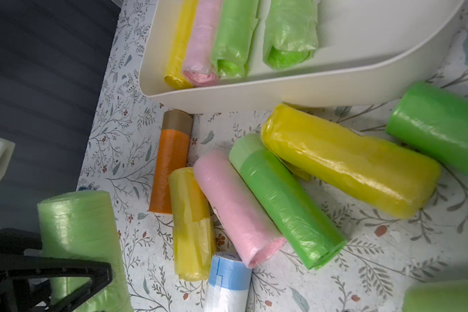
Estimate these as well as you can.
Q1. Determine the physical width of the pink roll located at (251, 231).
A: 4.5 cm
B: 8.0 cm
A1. A

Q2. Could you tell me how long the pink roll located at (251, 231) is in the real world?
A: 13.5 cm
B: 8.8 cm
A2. A

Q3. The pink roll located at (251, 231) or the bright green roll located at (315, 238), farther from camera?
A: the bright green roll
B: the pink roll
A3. B

